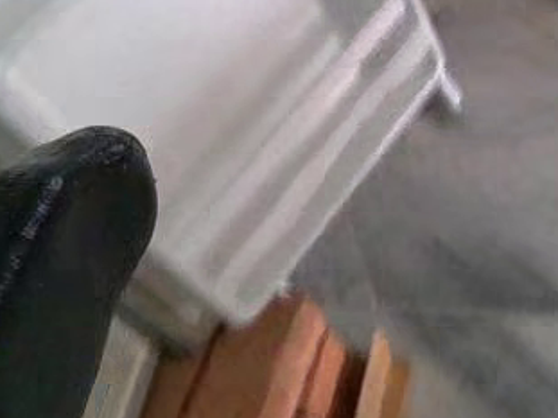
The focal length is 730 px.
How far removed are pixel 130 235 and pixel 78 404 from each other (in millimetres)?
23

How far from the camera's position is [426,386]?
852 mm

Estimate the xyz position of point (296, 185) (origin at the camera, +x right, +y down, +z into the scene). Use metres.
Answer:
(0.017, -0.022, 0.660)

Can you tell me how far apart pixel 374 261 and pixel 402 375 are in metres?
0.168

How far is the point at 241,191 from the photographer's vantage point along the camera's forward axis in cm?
64.5

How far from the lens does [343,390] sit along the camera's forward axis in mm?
822

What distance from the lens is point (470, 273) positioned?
35.31 inches

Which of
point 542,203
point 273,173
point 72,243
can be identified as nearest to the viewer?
point 72,243

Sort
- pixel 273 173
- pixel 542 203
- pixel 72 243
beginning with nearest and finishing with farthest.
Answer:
pixel 72 243 < pixel 273 173 < pixel 542 203

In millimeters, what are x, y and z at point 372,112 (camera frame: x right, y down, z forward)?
(91, -94, 699)

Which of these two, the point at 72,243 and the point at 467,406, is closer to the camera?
the point at 72,243

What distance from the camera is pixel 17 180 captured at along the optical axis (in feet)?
0.257

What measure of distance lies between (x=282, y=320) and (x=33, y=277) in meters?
0.700

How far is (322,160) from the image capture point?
2.198 feet

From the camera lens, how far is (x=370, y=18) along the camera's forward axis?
666 mm

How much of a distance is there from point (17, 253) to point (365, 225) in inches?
37.42

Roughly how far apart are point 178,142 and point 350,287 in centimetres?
39.3

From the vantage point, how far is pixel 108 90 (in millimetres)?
588

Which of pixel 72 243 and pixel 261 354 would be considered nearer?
pixel 72 243

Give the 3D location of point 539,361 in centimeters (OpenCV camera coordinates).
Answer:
(28.7, 16.7, 80.8)

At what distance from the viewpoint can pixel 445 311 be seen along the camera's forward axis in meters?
0.888

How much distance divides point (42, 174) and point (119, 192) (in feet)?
0.051

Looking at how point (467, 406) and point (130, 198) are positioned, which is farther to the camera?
point (467, 406)
